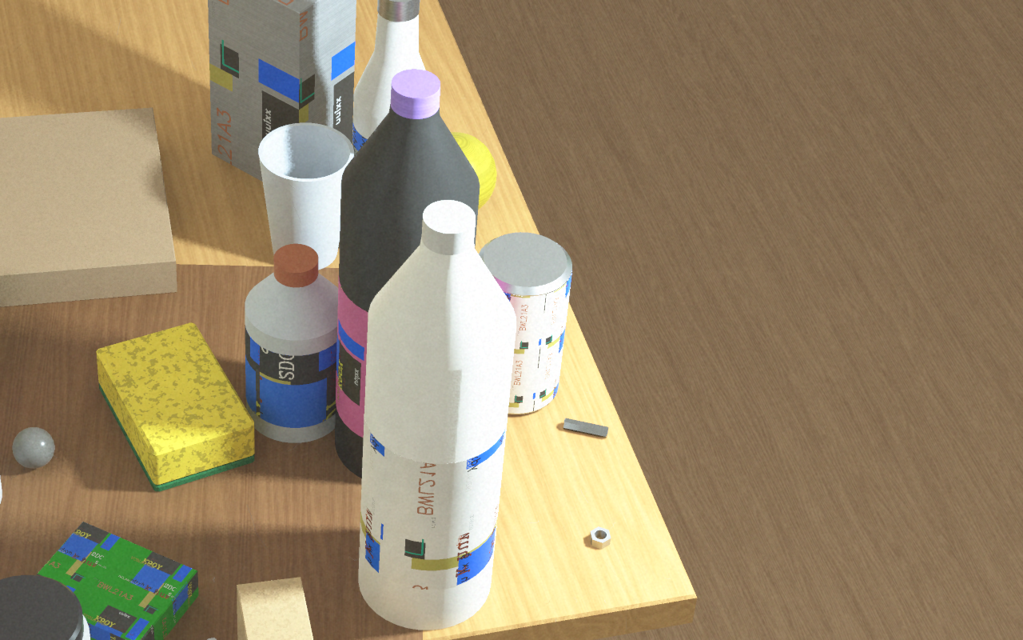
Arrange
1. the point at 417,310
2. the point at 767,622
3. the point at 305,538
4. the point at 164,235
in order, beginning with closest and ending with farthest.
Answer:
the point at 417,310
the point at 305,538
the point at 164,235
the point at 767,622

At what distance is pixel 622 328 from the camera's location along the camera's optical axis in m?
2.838

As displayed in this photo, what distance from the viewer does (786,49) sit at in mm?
3332

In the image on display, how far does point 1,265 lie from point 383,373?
441mm

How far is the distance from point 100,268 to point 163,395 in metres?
0.152

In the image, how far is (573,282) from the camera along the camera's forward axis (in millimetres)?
2899

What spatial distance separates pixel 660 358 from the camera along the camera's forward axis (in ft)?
9.187

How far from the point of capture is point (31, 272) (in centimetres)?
160.2

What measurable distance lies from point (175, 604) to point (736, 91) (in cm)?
199.4

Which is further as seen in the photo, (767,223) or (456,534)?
(767,223)

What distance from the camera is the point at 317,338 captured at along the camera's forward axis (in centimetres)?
147.6

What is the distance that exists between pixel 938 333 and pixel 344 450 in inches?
59.86

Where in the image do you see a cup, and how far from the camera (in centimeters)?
[304,186], 160.3 centimeters

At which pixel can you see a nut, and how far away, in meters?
[602, 534], 1.490 meters

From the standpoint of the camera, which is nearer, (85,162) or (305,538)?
(305,538)

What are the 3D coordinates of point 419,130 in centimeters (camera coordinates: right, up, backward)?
(-5.6, 11.6, -134.2)

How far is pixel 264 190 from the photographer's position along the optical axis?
163.5 cm

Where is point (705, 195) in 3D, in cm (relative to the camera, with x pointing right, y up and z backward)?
(27.0, 17.3, -305.4)

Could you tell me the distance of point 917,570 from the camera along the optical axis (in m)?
2.562
